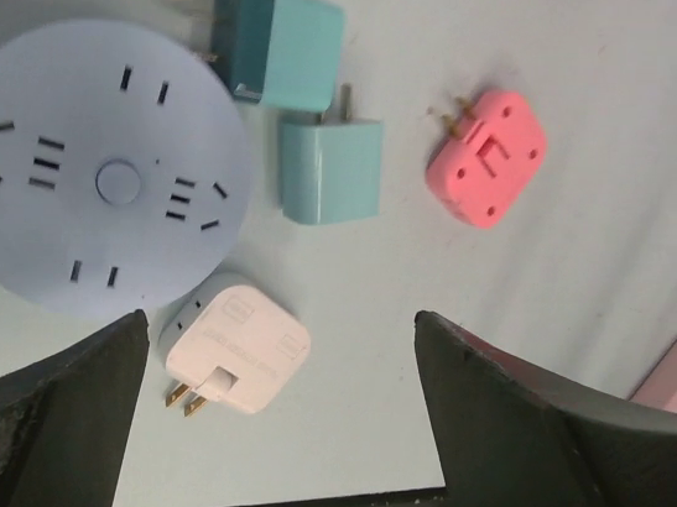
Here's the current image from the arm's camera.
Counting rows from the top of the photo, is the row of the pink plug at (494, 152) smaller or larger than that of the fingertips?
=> Smaller
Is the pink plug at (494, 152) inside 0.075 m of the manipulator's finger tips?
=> No
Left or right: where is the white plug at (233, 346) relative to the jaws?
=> Left
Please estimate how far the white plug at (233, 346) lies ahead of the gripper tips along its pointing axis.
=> 0.034 m
